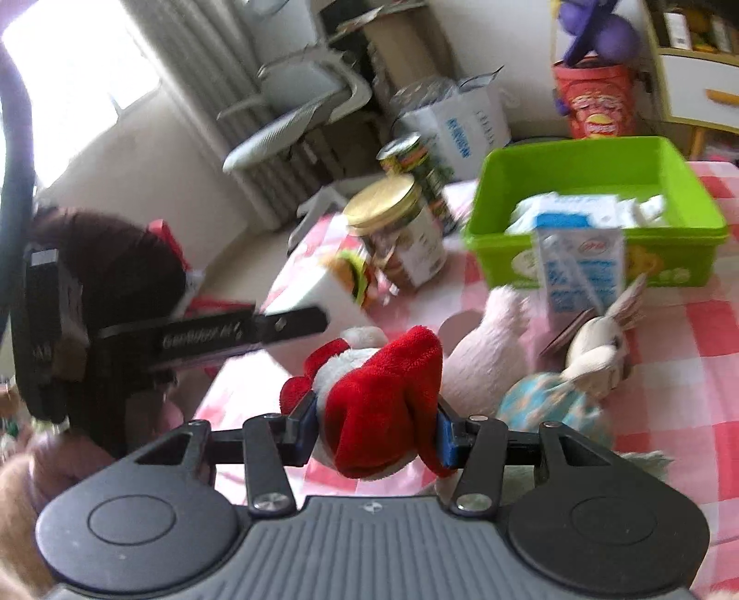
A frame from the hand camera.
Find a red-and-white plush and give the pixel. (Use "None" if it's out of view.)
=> (379, 397)
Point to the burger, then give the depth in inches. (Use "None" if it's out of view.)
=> (354, 275), 14.2 inches
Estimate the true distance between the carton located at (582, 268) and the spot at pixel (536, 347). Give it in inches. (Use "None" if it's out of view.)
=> 3.1
